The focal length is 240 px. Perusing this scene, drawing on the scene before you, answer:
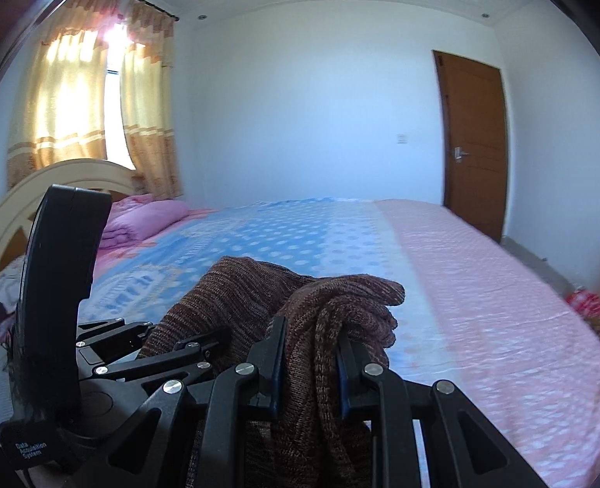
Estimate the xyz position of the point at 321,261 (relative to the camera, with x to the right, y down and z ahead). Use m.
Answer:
(0.054, 0.043, 0.598)

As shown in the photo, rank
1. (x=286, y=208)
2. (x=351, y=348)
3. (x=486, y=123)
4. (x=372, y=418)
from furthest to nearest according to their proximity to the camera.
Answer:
1. (x=486, y=123)
2. (x=286, y=208)
3. (x=351, y=348)
4. (x=372, y=418)

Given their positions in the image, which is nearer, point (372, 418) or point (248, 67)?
point (372, 418)

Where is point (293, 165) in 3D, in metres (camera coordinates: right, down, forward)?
(-0.060, -0.753, 2.206)

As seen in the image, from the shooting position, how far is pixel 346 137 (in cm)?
205.7

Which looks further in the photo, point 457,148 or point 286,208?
point 457,148

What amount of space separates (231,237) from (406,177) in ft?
6.131

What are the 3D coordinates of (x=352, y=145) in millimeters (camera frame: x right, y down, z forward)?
(480, -928, 2073)

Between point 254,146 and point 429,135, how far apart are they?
170.7 centimetres

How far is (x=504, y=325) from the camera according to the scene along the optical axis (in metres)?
0.283

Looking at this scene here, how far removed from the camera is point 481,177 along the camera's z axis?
1869mm

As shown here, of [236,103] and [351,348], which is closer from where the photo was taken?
[351,348]

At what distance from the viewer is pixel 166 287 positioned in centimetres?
53.8

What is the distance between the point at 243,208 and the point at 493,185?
2.464 m

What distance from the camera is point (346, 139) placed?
206.3cm

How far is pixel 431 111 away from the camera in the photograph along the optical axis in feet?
5.967

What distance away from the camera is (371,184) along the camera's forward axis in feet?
7.070

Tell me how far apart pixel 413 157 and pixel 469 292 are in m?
2.005

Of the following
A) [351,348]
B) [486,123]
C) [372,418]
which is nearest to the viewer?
[372,418]

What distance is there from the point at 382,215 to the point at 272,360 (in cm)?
98.5

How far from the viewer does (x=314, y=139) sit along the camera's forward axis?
2.103 m

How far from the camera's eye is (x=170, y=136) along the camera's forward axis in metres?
1.732

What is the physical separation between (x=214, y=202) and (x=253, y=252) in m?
1.940
